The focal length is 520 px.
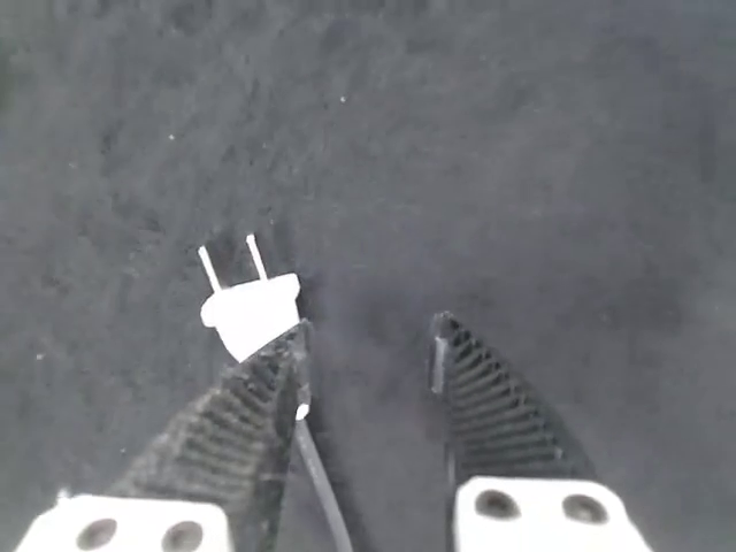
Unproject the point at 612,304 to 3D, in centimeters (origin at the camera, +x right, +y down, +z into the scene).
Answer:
(7.2, 1.0, 15.0)

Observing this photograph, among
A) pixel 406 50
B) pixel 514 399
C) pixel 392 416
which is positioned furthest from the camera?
pixel 392 416

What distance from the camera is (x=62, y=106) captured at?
0.408 feet

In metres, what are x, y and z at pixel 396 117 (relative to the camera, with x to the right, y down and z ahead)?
(0.009, -0.038, 0.132)

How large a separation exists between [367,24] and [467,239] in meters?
0.060

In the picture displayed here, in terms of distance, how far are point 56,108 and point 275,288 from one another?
0.220 ft

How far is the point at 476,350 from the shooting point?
0.372 feet

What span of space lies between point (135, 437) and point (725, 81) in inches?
7.34

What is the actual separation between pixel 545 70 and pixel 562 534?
108mm

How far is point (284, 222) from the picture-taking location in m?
0.135

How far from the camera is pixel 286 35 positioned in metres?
0.125

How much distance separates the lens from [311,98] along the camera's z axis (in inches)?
5.08

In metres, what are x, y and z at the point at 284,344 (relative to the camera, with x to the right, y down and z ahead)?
(-0.017, 0.017, 0.116)

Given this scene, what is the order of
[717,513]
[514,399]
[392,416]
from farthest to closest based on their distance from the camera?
[717,513]
[392,416]
[514,399]

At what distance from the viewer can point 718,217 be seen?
0.147 m

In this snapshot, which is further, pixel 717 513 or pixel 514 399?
pixel 717 513

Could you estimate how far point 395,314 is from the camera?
0.144m

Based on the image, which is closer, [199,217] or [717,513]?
[199,217]

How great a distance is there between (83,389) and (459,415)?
103mm

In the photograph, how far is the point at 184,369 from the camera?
0.466ft

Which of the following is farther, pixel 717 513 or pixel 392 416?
pixel 717 513

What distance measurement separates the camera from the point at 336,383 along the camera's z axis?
0.147m

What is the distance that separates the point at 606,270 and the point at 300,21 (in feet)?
0.344
